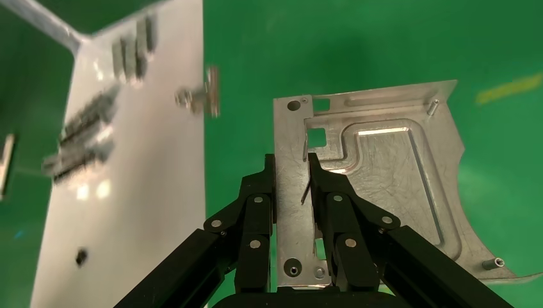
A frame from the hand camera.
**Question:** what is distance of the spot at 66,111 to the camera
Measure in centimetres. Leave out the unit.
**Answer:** 62.5

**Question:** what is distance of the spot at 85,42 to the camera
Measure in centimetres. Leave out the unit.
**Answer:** 69.6

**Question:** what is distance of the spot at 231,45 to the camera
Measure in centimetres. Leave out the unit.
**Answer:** 37.7

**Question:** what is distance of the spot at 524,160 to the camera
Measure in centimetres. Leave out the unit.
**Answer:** 24.4

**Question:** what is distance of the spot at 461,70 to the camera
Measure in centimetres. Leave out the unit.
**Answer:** 27.9

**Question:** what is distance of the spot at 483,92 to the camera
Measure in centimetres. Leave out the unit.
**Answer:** 26.8

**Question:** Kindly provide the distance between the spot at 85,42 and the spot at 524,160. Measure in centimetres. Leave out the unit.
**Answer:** 87.8

